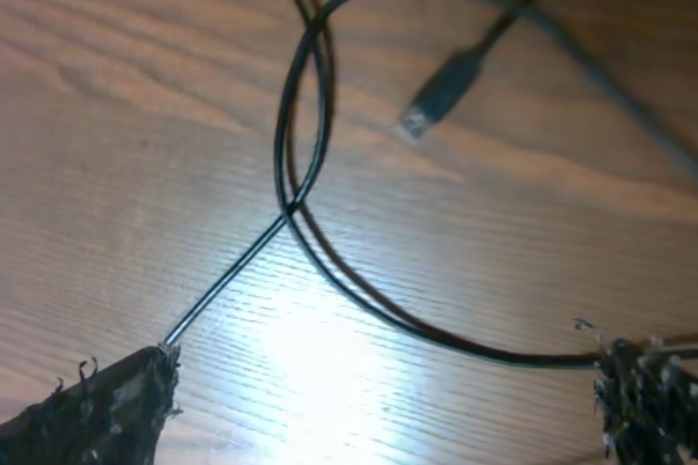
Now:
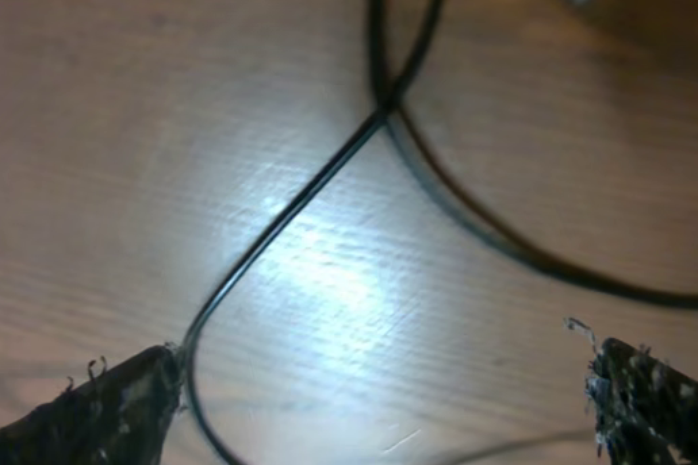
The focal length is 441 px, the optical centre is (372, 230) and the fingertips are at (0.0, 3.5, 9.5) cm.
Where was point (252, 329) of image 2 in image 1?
[193, 374]
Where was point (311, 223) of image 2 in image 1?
[240, 290]
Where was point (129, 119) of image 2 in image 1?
[115, 208]
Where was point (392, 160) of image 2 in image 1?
[298, 244]
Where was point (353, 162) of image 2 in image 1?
[271, 245]
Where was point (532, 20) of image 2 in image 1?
[384, 154]
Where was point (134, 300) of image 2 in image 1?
[104, 347]
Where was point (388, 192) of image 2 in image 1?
[296, 268]
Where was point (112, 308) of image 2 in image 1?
[86, 354]
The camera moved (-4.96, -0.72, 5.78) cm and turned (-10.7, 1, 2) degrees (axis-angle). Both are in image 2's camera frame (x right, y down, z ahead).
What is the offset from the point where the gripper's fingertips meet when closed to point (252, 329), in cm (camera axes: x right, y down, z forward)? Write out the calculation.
Match in image 1: (193, 374)
Lens distortion: small
Without the rotation = (193, 374) rotated by (10.7, -1, -2) degrees = (195, 294)
Shift in x = 195 - 252 = -57 px
Pixels from centre = 195 - 372 = -177 px
Depth = (focal length * move right - pixels from centre * move ahead) / shift = (441 * (-4.96) - (-177) * 5.78) / (-57) = (-2187.36 - (-1023.06)) / (-57) = -1164.3 / (-57) = 20.4 cm
Right of the camera = (x - centre x) * depth / focal length = (252 - 372) * 20.4 / 441 = -5.6 cm
Down from the camera = (y - centre y) * depth / focal length = (329 - 230) * 20.4 / 441 = 4.6 cm
From the fingertips = (right, down, depth) - fingertips = (-5.6, 4.6, 20.4) - (0.0, 3.5, 9.5) = (-5.6, 1.1, 10.9) cm
Would closing now pinch that exact spot? no
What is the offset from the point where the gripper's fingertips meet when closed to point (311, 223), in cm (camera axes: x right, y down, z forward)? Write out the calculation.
Match in image 1: (240, 290)
Lens distortion: small
Without the rotation = (240, 290) rotated by (10.7, -1, -2) degrees = (233, 212)
Shift in x = 233 - 311 = -78 px
Pixels from centre = 233 - 372 = -139 px
Depth = (focal length * move right - pixels from centre * move ahead) / shift = (441 * (-4.96) - (-139) * 5.78) / (-78) = (-2187.36 - (-803.42)) / (-78) = -1383.94 / (-78) = 17.7 cm
Right of the camera = (x - centre x) * depth / focal length = (311 - 372) * 17.7 / 441 = -2.4 cm
Down from the camera = (y - centre y) * depth / focal length = (223 - 230) * 17.7 / 441 = -0.3 cm
From the fingertips = (right, down, depth) - fingertips = (-2.4, -0.3, 17.7) - (0.0, 3.5, 9.5) = (-2.4, -3.8, 8.2) cm
Would closing now pinch that exact spot? no
